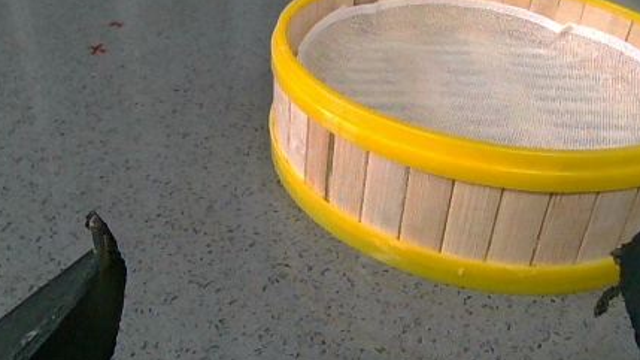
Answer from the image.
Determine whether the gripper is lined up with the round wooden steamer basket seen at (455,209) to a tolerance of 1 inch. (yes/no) no
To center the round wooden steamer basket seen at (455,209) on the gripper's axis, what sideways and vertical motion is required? 1.8 inches right / 2.6 inches down
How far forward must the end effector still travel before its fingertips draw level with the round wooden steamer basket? about 4.0 inches
